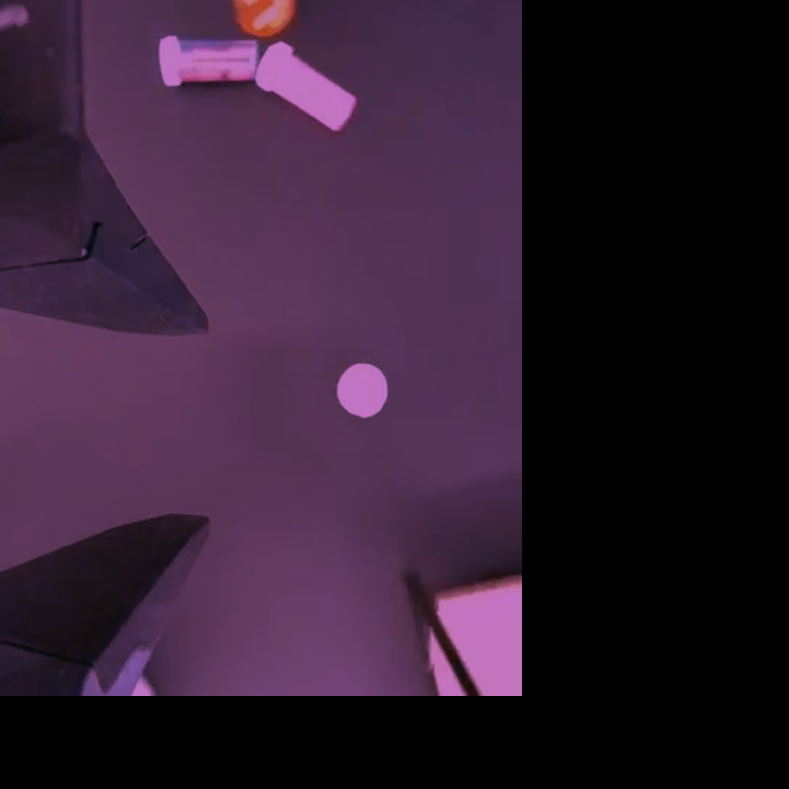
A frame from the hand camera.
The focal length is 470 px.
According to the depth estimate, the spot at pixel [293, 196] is 339 mm from the camera.
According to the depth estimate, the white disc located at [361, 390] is 322 mm from the camera.
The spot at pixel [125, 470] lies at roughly 330 mm from the camera.
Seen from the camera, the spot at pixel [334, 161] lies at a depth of 339 mm.
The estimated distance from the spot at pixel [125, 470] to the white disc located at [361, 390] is 175 mm.
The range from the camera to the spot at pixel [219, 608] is 315 mm.
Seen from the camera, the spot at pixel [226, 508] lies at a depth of 321 mm.
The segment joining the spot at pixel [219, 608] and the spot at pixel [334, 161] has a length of 321 mm.
